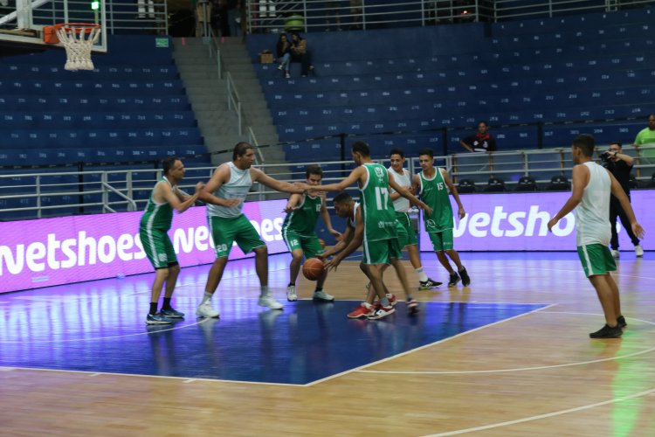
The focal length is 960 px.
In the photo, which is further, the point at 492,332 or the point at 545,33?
the point at 545,33

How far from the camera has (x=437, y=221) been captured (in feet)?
43.1

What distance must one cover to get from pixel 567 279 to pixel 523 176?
18.8 ft

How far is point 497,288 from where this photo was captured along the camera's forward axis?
1279cm

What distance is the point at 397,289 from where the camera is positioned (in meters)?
12.9

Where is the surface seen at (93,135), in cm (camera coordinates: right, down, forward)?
(-565, -202, 2309)

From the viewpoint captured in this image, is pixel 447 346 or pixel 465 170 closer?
pixel 447 346

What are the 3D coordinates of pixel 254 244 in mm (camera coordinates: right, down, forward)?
(-841, 297, 11016)

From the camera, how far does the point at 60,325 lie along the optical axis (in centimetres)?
1084

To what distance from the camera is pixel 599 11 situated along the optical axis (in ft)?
89.5

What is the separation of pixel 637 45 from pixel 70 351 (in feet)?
66.3

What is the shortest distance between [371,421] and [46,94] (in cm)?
1998

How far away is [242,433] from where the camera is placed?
5809 millimetres

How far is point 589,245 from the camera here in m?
8.66

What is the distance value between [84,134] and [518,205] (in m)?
10.7

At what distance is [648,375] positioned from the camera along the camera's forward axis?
7.07 m

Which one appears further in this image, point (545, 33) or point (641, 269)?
point (545, 33)

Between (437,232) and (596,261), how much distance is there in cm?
461

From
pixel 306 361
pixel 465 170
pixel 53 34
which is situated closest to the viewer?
pixel 306 361

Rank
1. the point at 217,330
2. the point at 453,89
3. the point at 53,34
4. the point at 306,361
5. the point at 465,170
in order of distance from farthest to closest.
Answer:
the point at 453,89
the point at 465,170
the point at 53,34
the point at 217,330
the point at 306,361

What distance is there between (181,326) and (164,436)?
4628mm

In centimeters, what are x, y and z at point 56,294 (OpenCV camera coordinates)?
(-398, 112, 1402)

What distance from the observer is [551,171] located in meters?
19.8
